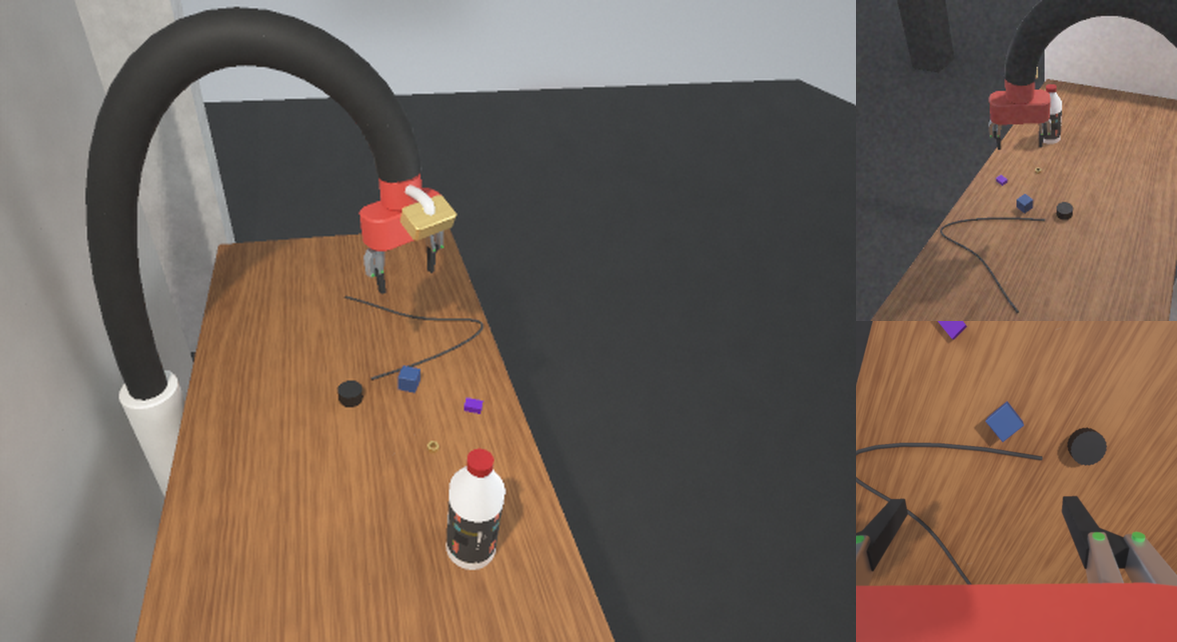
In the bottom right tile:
Q: How far left/right must the TCP travel to sit in line with the block located at [953, 327] in cm?
A: 4.1 centimeters to the left
Q: In the wrist view, how should the gripper be shifted to sit in line with the cube located at [1004, 421] in cm?
A: 1.3 centimeters to the right / 0.8 centimeters up
Q: Would the cube located at [1004, 421] remain out ahead of the end effector after it moves 10 centimeters forward?
A: yes
